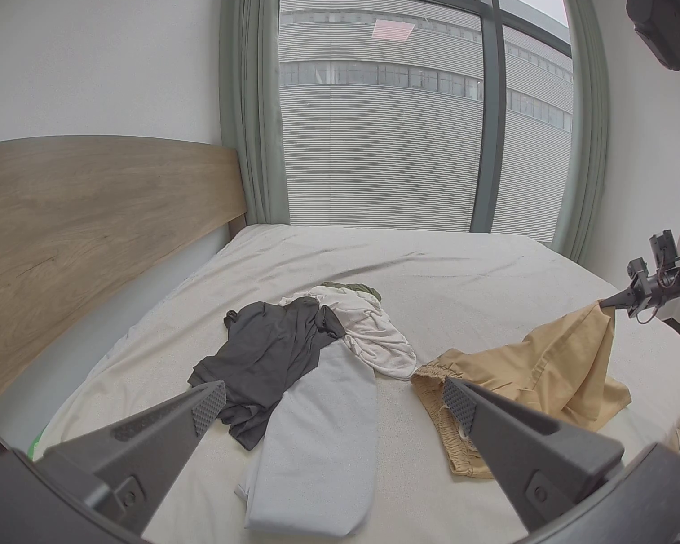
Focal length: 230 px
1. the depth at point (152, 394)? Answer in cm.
31.1 centimetres
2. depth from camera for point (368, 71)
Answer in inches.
46.4 inches
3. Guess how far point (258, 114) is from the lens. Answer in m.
1.087 metres
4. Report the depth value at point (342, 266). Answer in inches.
33.4 inches
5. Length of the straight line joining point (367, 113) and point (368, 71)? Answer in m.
0.289 metres
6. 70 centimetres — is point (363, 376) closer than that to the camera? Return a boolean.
True
